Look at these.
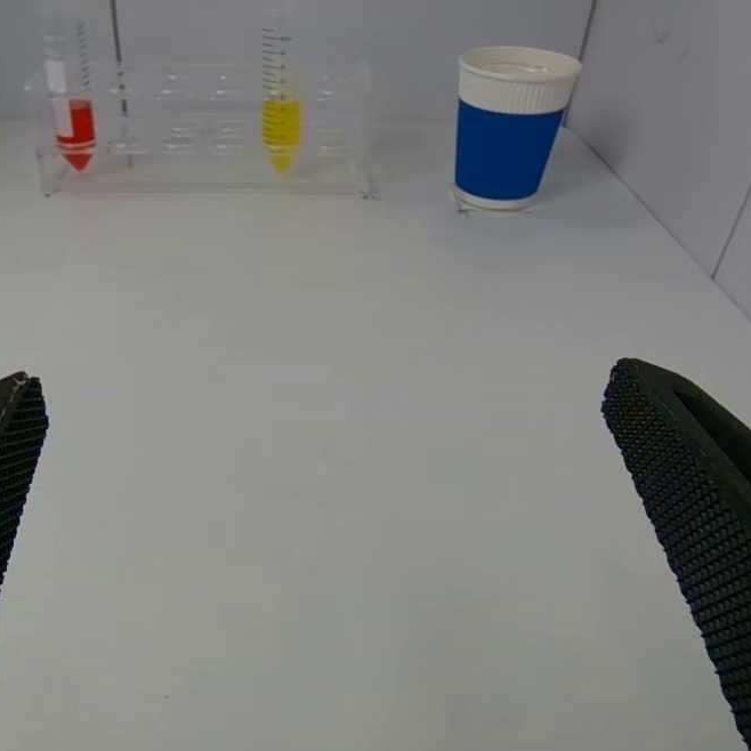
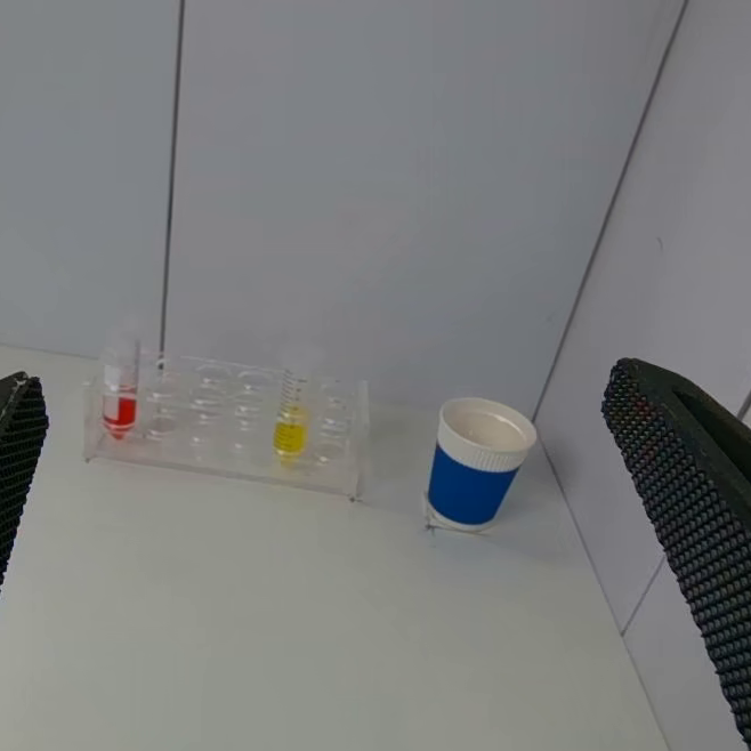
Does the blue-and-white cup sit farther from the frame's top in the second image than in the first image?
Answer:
yes
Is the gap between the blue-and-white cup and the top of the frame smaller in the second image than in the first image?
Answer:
no
